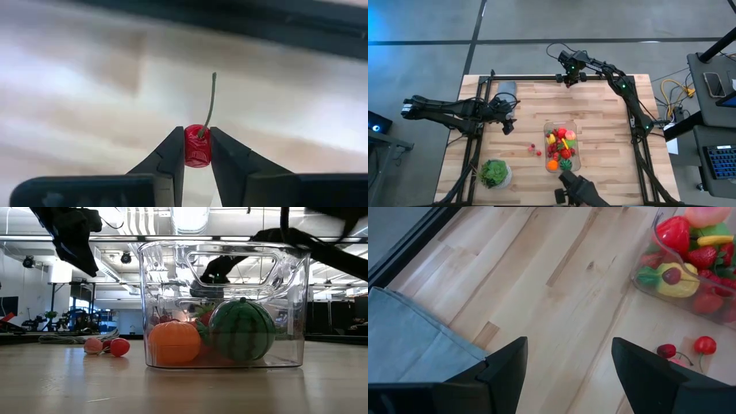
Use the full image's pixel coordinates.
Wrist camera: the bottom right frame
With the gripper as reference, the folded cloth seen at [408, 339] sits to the left.
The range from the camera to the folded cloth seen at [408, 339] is 10.5 in.
